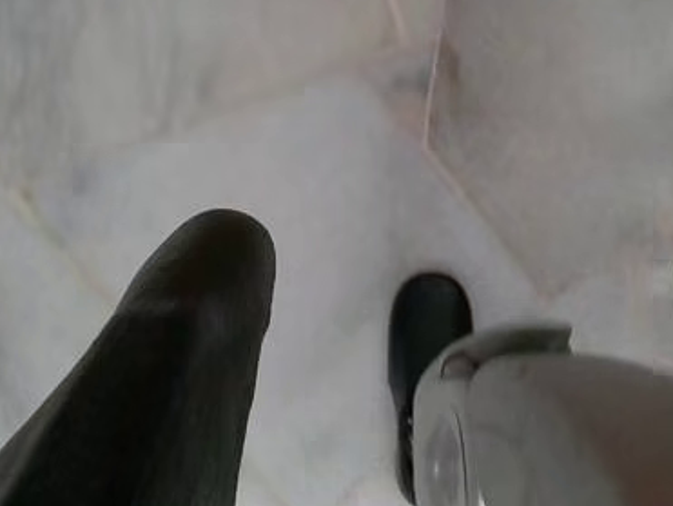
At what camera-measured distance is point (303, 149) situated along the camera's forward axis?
2.084 feet

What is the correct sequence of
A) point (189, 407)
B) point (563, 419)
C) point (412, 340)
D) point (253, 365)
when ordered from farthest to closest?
1. point (412, 340)
2. point (563, 419)
3. point (253, 365)
4. point (189, 407)

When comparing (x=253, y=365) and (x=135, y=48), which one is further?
(x=135, y=48)

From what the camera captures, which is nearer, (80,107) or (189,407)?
(189,407)

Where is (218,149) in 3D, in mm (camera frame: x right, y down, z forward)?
(-98, -88, 642)

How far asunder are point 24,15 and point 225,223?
0.64 metres

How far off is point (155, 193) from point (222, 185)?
0.188 feet

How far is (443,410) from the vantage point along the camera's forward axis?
0.30 m

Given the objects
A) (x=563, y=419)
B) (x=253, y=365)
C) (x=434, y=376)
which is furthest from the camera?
(x=434, y=376)

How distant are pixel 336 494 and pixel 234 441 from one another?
1.922 feet

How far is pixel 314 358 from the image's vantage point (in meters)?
0.64

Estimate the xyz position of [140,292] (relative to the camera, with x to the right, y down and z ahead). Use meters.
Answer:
(-0.021, 0.004, 0.082)

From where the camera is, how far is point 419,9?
0.62 m

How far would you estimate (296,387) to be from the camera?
0.64 metres

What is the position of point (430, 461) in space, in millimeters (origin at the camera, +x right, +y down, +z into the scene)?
(42, 92, 325)

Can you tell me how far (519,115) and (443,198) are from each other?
97 mm

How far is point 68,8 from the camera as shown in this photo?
64.9cm

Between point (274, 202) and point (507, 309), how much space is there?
21.9 cm

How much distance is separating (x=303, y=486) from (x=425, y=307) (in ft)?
0.62

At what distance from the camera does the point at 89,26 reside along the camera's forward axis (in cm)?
64.8

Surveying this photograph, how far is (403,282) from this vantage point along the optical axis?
0.63 meters

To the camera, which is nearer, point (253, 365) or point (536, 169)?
point (253, 365)

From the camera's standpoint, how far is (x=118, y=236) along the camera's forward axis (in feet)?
2.14
